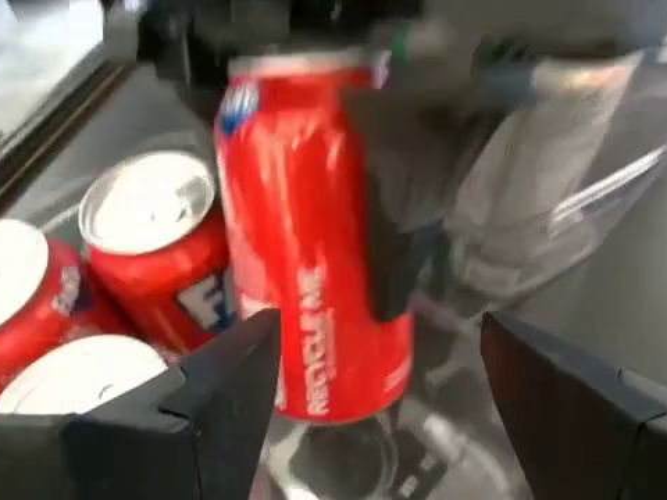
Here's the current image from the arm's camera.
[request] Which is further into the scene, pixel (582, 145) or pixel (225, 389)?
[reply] pixel (582, 145)
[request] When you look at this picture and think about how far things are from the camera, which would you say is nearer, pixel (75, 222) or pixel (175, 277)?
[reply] pixel (175, 277)
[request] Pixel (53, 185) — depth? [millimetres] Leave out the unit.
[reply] 390
